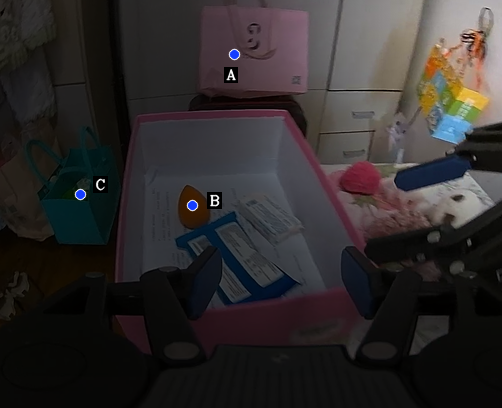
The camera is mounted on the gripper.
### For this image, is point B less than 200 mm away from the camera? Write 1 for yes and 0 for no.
0

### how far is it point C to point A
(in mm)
The Euclidean distance from point C to point A measures 625 mm.

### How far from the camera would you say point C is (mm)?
Relative to the camera, point C sits at a depth of 952 mm.

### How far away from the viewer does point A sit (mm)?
Point A sits 892 mm from the camera.

